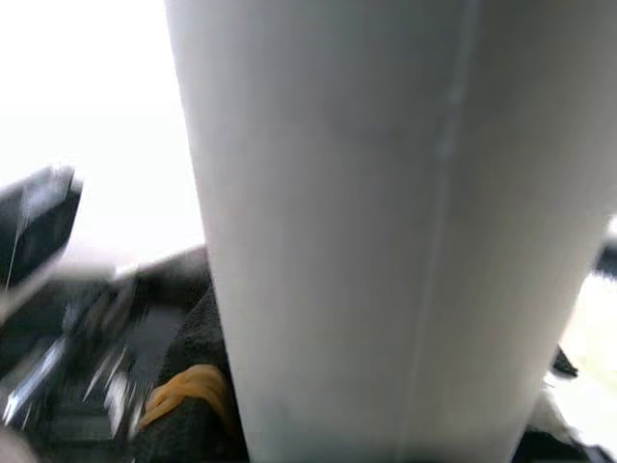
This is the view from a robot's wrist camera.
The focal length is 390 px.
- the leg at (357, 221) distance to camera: 43 mm
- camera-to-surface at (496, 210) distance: 42 mm
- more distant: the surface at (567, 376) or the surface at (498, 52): The surface at (567, 376)
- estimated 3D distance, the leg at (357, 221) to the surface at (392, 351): 18 mm
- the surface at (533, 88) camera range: 38 mm
